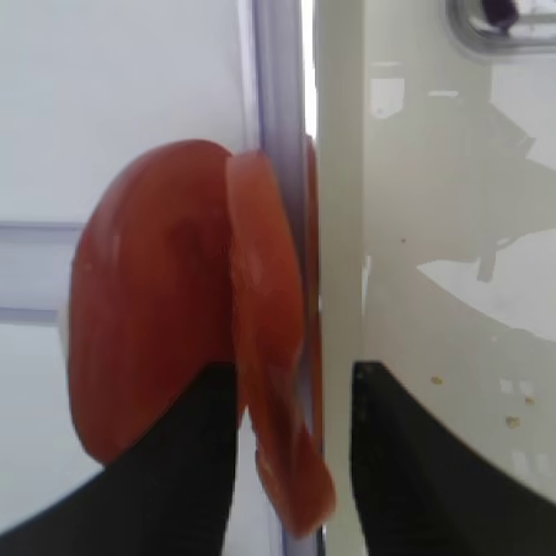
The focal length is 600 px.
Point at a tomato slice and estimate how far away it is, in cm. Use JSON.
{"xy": [266, 270], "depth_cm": 10.9}
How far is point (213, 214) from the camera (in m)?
0.137
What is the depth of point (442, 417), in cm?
18.1
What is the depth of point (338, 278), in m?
0.173
